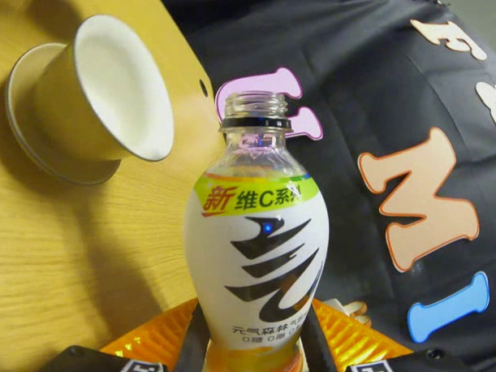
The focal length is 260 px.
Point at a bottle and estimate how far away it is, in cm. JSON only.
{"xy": [254, 209], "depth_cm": 7.6}
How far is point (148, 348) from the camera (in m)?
0.076
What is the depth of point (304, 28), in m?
0.682
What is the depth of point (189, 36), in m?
0.677
